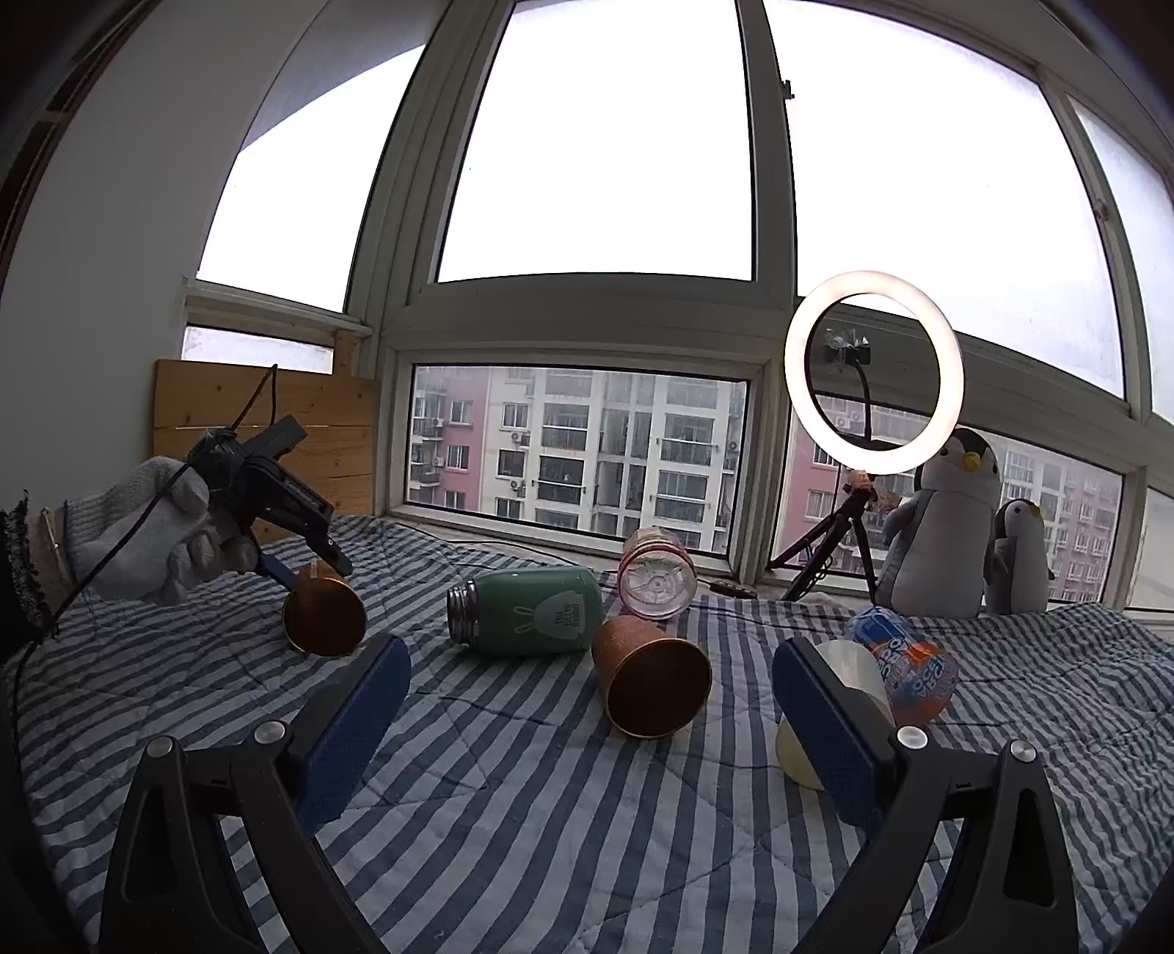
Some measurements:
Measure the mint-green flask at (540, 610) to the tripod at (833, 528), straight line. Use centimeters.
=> approx. 41.3 cm
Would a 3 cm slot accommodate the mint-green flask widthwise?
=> no
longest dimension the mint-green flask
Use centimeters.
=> approx. 12.9 cm
